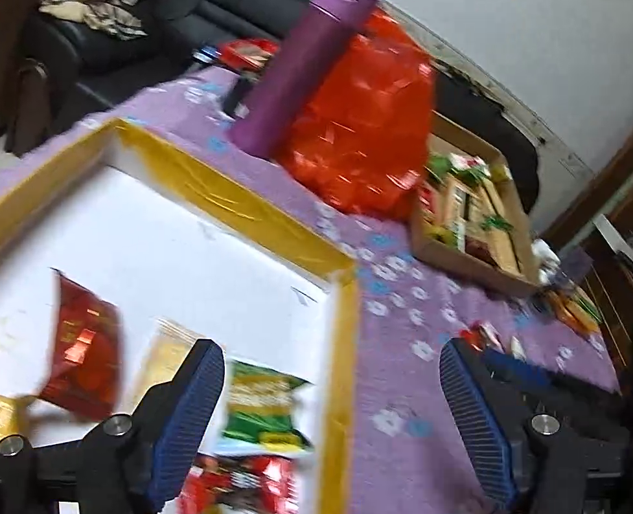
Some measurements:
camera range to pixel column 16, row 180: 22.8 cm
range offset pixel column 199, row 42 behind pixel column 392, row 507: 104.3 cm
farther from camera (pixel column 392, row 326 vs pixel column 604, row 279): pixel column 604, row 279
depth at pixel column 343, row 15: 35.0 cm
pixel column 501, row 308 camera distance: 49.8 cm
